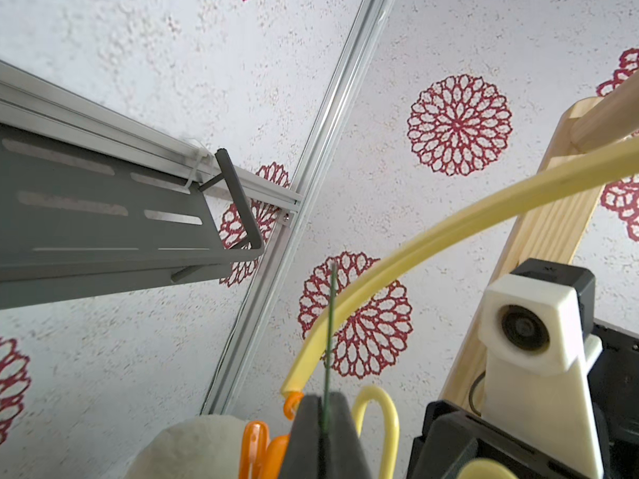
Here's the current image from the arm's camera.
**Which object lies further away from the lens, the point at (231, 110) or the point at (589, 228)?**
the point at (589, 228)

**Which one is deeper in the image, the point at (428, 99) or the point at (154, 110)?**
the point at (428, 99)

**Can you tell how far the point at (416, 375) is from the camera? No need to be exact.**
604 mm

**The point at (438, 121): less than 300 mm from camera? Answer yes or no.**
no

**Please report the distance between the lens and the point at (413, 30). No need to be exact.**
616 mm

